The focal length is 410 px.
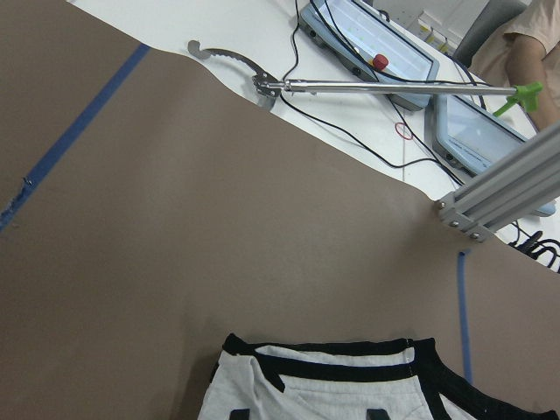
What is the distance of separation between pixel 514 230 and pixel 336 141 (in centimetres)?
37.5

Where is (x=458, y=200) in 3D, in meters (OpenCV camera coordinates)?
(0.201, -0.013, 0.461)

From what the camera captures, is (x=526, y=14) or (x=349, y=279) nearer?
(x=349, y=279)

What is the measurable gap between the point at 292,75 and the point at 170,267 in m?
0.488

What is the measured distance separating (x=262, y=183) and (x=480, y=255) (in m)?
0.282

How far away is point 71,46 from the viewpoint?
1.166ft

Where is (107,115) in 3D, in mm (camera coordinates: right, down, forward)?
(-143, -80, 336)

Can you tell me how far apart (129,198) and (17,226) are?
2.96 inches

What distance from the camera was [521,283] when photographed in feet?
1.601

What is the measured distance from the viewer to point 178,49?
0.587 metres

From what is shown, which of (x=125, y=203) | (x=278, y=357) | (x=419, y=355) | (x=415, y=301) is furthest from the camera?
(x=415, y=301)

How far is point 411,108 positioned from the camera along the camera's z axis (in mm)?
793

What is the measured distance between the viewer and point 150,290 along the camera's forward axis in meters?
0.278

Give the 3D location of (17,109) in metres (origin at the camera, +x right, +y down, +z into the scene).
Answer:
(-0.195, -0.076, 0.302)

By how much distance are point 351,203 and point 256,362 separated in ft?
0.685

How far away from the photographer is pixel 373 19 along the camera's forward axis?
88.1 cm

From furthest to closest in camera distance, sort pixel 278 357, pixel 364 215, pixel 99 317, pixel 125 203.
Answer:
pixel 364 215, pixel 125 203, pixel 278 357, pixel 99 317

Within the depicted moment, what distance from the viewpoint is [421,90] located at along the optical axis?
75.0 centimetres

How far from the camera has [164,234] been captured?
0.305 metres

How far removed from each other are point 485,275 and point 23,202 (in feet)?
1.492

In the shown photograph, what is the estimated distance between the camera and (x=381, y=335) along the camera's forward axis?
351mm

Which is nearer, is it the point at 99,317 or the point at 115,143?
the point at 99,317
